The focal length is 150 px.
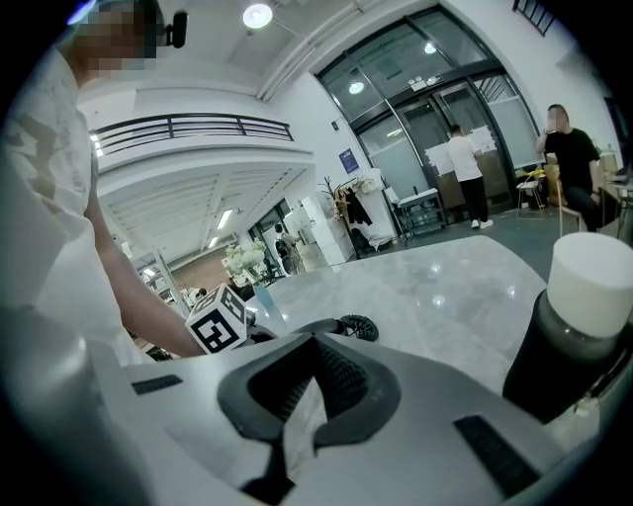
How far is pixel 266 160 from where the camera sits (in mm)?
2091

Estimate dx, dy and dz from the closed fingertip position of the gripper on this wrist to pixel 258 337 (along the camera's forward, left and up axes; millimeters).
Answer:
(141, 100, -98)

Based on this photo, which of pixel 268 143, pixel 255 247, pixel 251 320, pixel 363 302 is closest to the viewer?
pixel 251 320

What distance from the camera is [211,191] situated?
7.544 ft

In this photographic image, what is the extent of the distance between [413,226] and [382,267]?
274.5 cm

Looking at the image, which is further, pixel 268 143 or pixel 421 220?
pixel 421 220

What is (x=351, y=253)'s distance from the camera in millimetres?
3111

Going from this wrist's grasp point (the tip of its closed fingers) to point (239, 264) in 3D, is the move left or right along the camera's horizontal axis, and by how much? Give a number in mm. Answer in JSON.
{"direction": "left", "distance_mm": 242}

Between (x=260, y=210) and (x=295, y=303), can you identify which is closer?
(x=295, y=303)

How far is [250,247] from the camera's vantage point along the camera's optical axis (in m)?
0.483

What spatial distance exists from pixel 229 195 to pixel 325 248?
2374 millimetres

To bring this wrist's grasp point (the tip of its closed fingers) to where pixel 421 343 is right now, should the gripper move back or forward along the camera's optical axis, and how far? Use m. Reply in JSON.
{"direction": "forward", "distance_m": 0.073}

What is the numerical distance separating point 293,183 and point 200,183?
2.008m

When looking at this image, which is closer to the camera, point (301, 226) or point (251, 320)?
point (251, 320)

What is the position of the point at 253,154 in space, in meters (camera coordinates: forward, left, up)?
(1.941, 0.963, 1.561)

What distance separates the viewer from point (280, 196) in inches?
143.39

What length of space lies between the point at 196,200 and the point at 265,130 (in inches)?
74.21

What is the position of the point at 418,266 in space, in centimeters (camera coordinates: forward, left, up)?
(37.8, -29.2, -2.9)

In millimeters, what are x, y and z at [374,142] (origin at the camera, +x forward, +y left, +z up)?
(2377, -1117, 2192)

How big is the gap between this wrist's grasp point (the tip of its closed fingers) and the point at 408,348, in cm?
18.7

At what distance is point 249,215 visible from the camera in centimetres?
382.9

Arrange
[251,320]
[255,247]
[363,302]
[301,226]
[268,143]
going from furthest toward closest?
1. [301,226]
2. [268,143]
3. [255,247]
4. [363,302]
5. [251,320]

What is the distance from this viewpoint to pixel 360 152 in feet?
7.747

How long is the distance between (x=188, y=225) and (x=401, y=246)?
4466 millimetres

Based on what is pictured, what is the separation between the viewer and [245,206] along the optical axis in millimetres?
3577

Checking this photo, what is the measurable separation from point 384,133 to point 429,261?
3114mm

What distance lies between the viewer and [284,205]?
12.685 feet
